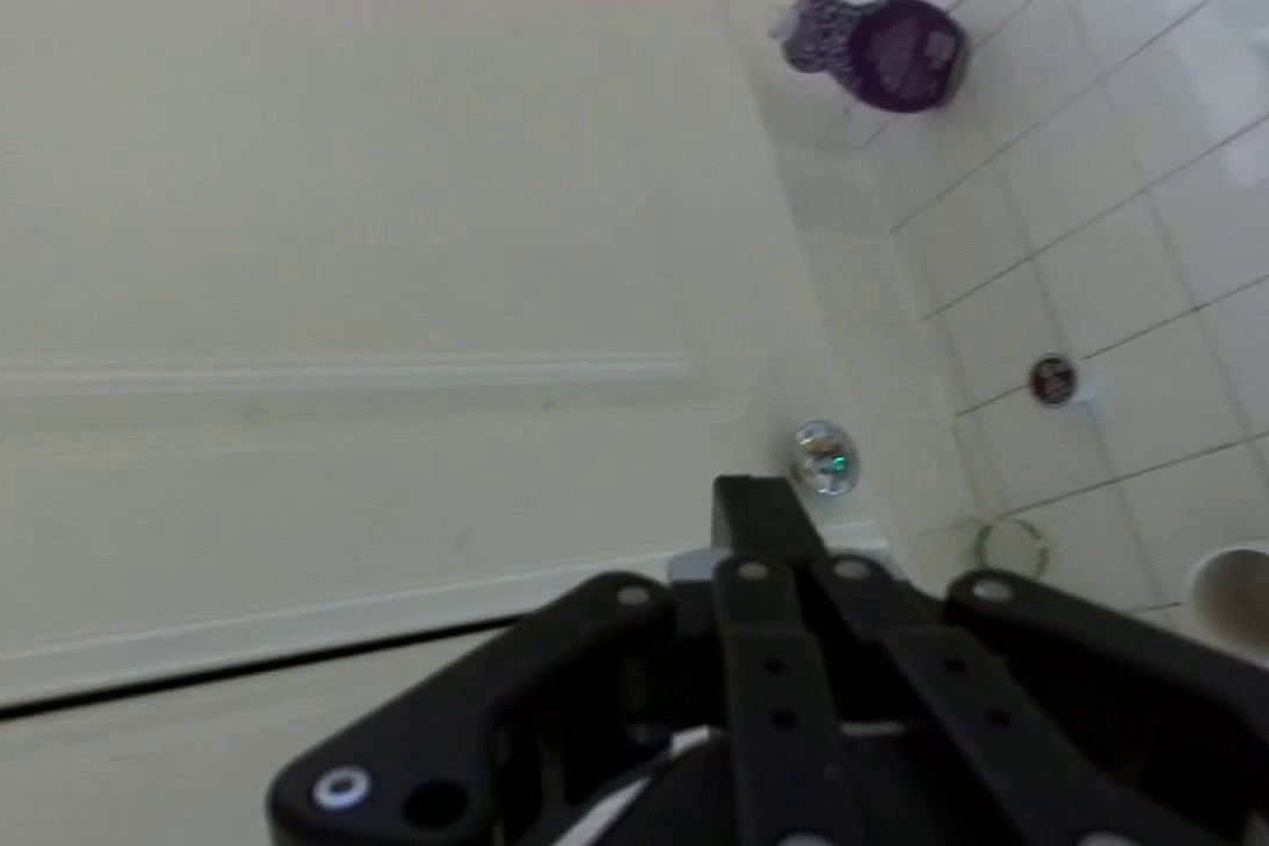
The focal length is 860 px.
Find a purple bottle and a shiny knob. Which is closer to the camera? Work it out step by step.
Purple bottle: pixel (902, 54), depth ~ 83.5 cm
Shiny knob: pixel (823, 460), depth ~ 34.5 cm
Compare the depths: 34.5 < 83.5
Closer to the camera: shiny knob
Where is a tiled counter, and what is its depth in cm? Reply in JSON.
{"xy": [1115, 223], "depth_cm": 74.9}
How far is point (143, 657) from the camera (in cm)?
22.4
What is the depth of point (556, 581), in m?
0.287
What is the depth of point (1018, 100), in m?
0.824
